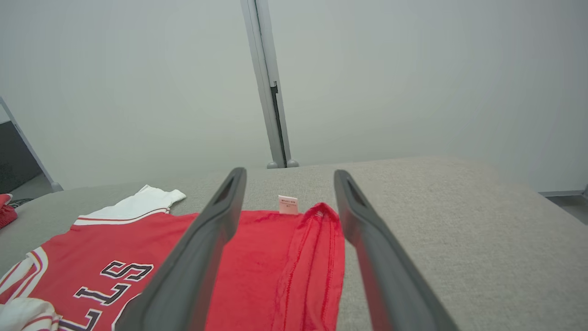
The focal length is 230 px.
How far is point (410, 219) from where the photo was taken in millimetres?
276

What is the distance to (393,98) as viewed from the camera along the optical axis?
0.631 metres

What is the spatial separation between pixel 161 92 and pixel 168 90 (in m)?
0.027

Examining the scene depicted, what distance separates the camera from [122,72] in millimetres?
682

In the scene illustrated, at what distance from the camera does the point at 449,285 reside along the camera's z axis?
0.652 feet

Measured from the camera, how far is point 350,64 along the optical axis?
23.83 inches

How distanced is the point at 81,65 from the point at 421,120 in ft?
3.479

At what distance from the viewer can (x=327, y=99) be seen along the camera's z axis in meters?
0.655

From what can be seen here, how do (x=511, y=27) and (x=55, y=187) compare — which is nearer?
(x=511, y=27)

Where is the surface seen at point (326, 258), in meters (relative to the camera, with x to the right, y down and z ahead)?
(0.036, 0.101, 0.236)

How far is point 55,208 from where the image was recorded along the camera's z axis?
445 millimetres

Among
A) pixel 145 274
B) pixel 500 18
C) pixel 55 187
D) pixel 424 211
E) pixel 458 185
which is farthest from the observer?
pixel 55 187

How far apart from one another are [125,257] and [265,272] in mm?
188

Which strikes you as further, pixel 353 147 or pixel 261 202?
pixel 353 147

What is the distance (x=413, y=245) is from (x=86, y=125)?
105.0 centimetres

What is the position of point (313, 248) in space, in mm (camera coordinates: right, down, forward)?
(24, 93, 244)

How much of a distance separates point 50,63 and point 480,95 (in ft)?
4.316

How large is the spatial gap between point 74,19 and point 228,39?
0.473 m

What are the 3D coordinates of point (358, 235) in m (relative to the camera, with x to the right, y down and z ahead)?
(0.023, 0.025, 0.078)

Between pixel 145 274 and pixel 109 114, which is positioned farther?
pixel 109 114

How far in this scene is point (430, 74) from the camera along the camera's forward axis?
591mm

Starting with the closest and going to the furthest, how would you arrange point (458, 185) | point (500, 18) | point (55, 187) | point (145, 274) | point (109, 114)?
point (145, 274) → point (458, 185) → point (500, 18) → point (109, 114) → point (55, 187)

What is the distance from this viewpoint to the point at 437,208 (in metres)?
0.288
